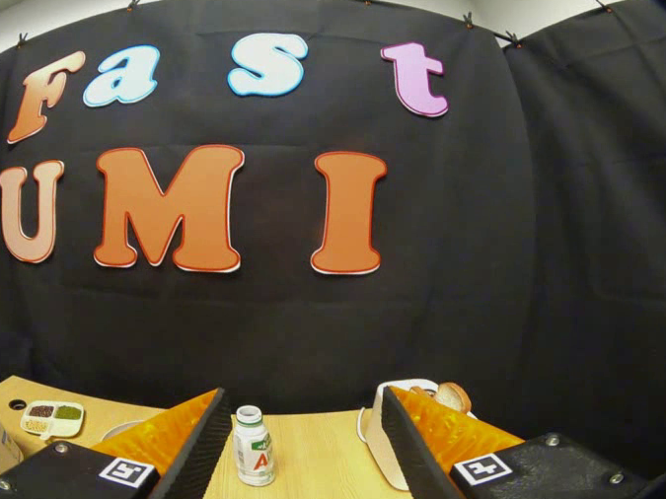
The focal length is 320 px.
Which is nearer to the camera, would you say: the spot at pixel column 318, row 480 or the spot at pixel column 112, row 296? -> The spot at pixel column 318, row 480
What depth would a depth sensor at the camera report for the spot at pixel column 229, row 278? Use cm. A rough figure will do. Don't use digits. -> Sixty-six centimetres
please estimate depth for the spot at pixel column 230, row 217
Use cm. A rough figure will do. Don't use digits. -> Sixty-five centimetres
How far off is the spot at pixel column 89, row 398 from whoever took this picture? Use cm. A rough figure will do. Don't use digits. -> Fifty-four centimetres
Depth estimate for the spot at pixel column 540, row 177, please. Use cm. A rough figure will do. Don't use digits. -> Seventy-four centimetres
